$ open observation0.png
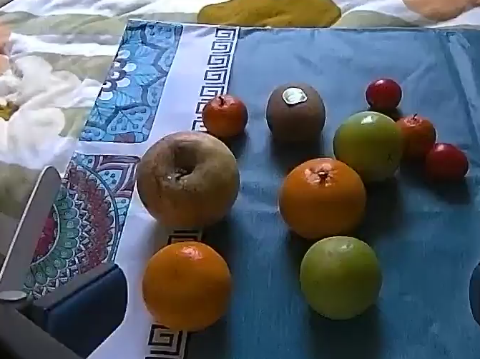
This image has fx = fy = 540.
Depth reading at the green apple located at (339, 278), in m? roughly 0.321 meters
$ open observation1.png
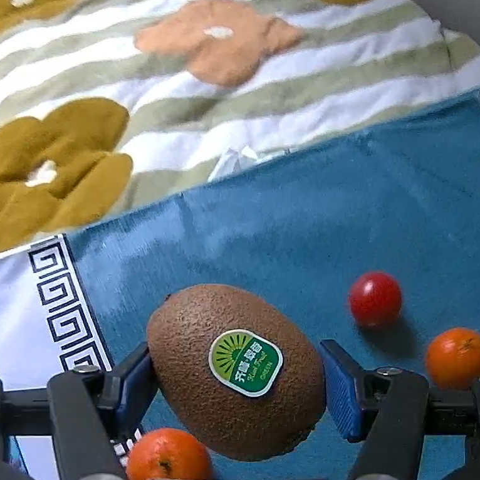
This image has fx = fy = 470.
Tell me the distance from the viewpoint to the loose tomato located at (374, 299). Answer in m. roughly 0.248 meters
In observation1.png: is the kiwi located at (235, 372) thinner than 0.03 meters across no
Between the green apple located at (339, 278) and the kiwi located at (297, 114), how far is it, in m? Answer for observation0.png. roughly 0.161 meters
